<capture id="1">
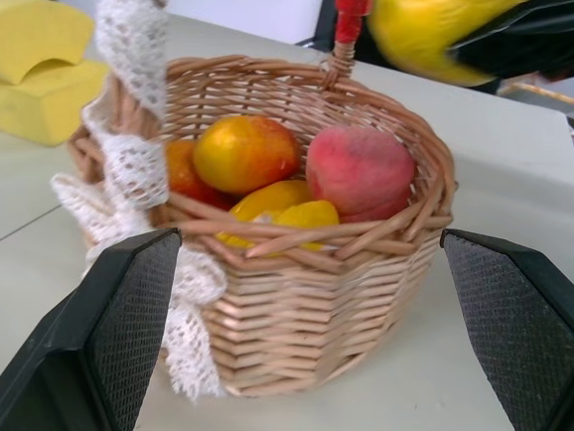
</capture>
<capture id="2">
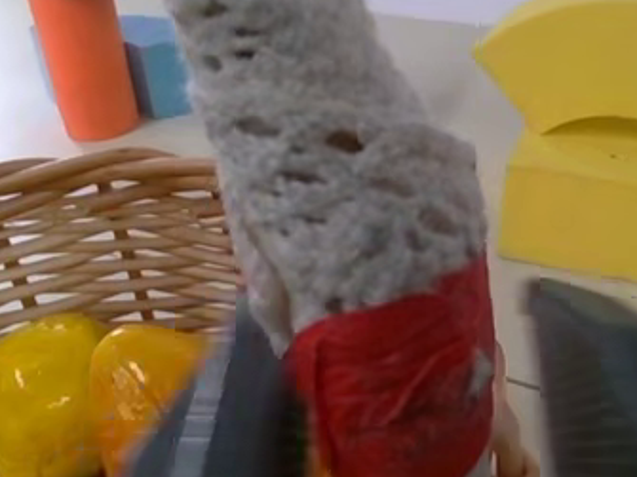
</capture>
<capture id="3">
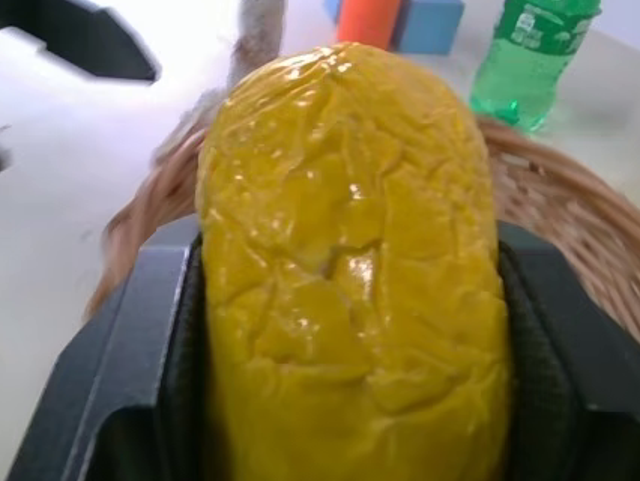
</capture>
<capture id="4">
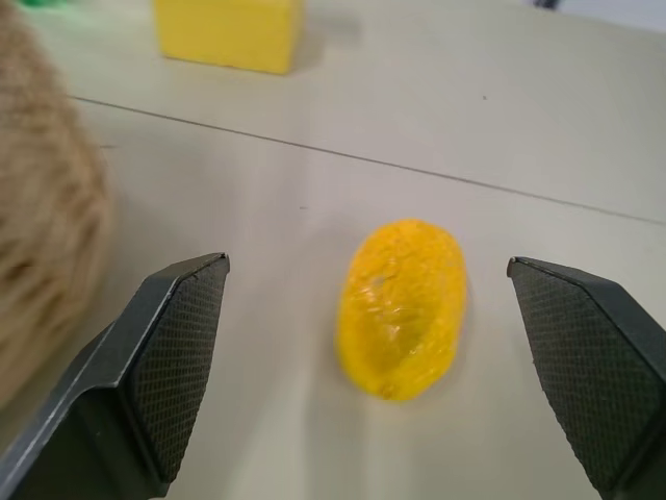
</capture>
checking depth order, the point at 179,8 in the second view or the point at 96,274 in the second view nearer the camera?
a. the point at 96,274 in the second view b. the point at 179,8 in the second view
b. the point at 179,8 in the second view
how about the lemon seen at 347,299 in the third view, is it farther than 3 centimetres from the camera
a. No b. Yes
b. Yes
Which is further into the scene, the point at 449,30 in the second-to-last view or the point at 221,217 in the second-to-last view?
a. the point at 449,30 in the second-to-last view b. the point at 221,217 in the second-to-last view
a. the point at 449,30 in the second-to-last view
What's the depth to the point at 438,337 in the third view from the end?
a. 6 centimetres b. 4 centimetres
a. 6 centimetres
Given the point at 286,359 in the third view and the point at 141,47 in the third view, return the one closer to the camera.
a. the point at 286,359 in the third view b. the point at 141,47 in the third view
a. the point at 286,359 in the third view
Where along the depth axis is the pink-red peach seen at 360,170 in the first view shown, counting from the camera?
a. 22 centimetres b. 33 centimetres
a. 22 centimetres
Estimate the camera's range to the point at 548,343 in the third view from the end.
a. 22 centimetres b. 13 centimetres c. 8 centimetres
c. 8 centimetres
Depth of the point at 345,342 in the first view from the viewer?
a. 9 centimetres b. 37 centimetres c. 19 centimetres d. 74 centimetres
c. 19 centimetres
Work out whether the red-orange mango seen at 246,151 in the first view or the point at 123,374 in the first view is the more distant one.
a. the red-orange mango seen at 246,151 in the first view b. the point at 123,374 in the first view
a. the red-orange mango seen at 246,151 in the first view
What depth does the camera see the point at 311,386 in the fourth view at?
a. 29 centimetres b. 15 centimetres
b. 15 centimetres
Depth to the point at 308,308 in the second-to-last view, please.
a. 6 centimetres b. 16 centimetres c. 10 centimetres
a. 6 centimetres
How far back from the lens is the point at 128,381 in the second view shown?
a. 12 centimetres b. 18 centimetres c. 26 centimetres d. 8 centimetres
b. 18 centimetres
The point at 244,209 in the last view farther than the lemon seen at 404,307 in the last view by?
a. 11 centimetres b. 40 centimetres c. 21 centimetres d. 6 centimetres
d. 6 centimetres
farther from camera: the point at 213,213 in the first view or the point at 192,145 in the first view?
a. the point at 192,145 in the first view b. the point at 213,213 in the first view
a. the point at 192,145 in the first view
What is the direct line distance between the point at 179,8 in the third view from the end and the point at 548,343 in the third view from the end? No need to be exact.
5 centimetres.
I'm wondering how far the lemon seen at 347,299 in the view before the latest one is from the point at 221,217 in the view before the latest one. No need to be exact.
2 centimetres.
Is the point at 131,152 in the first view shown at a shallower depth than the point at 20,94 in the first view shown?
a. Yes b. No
a. Yes
